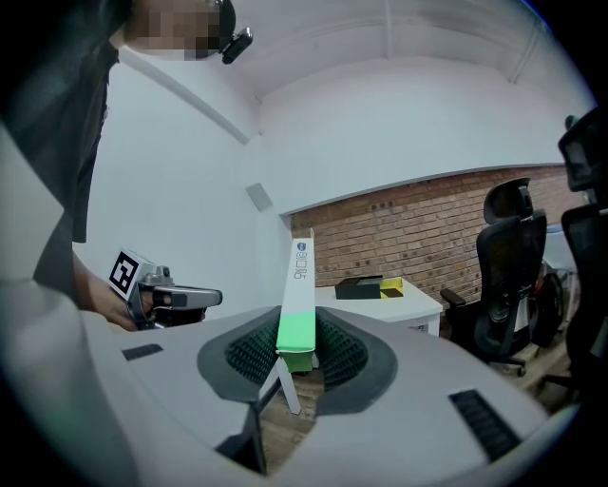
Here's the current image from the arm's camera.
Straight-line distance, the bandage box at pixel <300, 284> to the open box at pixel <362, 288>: 72.5 centimeters.
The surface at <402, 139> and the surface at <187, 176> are 150.3 centimeters apart.
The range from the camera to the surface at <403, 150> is 85.0 centimeters.
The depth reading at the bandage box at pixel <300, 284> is 10.7 centimeters.
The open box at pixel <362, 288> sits 71.4 centimeters from the camera.
